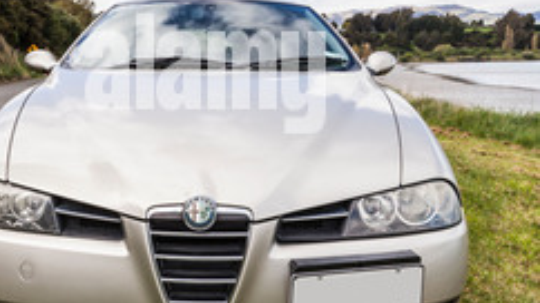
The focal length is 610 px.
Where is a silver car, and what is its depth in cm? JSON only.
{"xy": [206, 203], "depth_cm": 176.3}
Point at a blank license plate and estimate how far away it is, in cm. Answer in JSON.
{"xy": [355, 292], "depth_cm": 179.4}
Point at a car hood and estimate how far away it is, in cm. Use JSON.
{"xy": [204, 139], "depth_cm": 196.6}
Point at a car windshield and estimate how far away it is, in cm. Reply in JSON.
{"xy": [210, 36], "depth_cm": 307.2}
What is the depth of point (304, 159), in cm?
191.6
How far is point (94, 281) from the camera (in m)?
1.773
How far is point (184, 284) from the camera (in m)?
1.769
